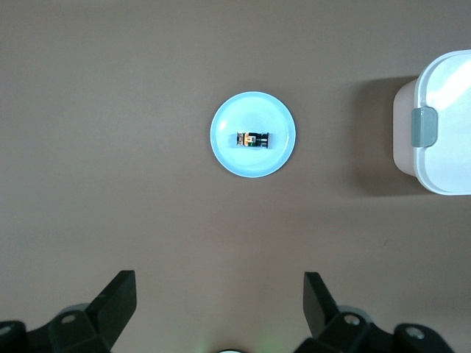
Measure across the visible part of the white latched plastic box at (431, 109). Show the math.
Physical size ≈ 21.7 cm
Edges: (431, 62), (431, 191)
Size in the image = 191 − 62 = 129 px
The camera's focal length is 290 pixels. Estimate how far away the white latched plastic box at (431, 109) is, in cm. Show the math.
Distance = focal length × physical size / size in the image = 290 × 21.7 / 129 = 48.8 cm
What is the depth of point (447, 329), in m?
0.679
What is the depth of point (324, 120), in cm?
62.8
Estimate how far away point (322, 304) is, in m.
0.118
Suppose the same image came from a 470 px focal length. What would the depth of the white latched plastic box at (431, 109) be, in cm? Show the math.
Distance = focal length × physical size / size in the image = 470 × 21.7 / 129 = 79.1 cm
